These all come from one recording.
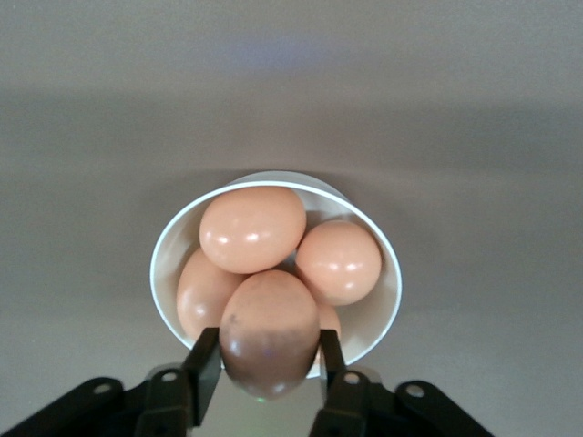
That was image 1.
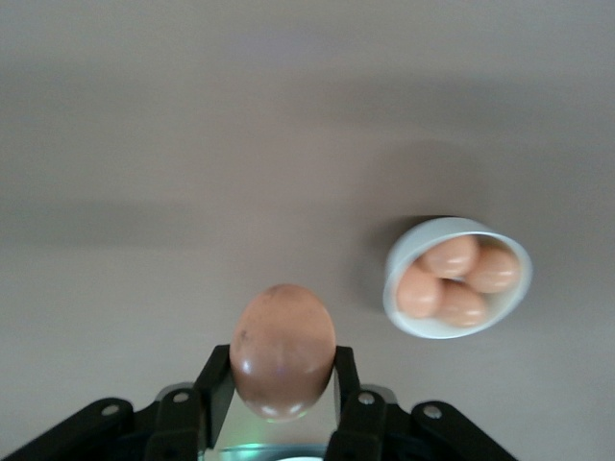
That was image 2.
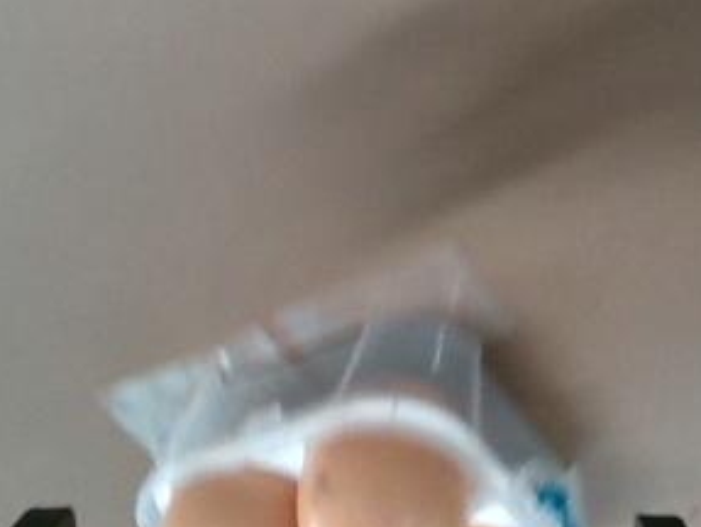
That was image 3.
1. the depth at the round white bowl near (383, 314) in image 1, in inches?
Around 7.0 in.
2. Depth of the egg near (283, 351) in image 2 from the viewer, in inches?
Around 5.3 in.
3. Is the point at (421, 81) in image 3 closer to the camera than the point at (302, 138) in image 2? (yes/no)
Yes.
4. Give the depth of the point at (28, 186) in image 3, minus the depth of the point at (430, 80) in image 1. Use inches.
3.3 in.
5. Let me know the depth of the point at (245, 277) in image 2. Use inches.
Around 14.0 in.
